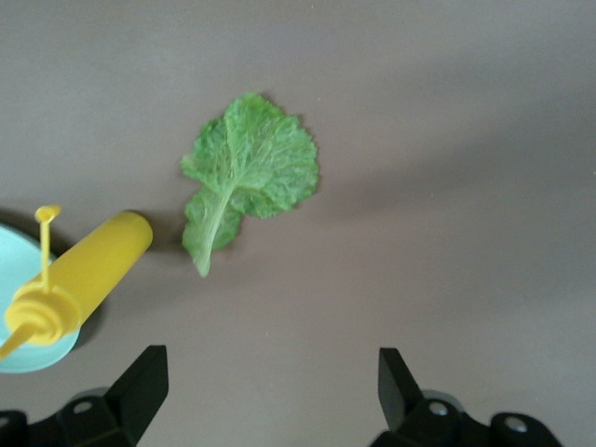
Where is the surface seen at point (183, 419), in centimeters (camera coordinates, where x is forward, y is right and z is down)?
(48.8, -15.9, 26.5)

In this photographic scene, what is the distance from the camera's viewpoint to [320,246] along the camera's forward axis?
1.249 ft

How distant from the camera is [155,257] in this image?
388mm

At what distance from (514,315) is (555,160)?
0.181 meters

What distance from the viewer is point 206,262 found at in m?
0.342

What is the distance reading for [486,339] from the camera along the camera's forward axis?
42.8 centimetres

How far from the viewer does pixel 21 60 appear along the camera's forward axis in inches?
12.24

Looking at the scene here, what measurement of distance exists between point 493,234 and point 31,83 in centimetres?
46.4

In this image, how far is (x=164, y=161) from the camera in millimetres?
347

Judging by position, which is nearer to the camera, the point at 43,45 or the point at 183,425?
the point at 43,45

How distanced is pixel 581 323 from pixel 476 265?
0.521 ft

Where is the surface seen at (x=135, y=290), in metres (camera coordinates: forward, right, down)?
(0.405, -0.186, 0.074)

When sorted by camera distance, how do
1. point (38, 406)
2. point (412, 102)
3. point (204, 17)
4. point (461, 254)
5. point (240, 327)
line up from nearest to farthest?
point (204, 17), point (412, 102), point (461, 254), point (240, 327), point (38, 406)

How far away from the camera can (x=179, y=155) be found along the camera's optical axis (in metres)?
0.345

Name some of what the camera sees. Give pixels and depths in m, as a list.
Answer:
- green lettuce leaf (251, 171): 0.329 m
- yellow squeeze bottle (78, 278): 0.261 m

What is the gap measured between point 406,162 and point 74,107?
312 millimetres

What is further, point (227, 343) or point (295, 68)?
point (227, 343)

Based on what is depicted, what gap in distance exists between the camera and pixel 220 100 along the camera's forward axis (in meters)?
0.324
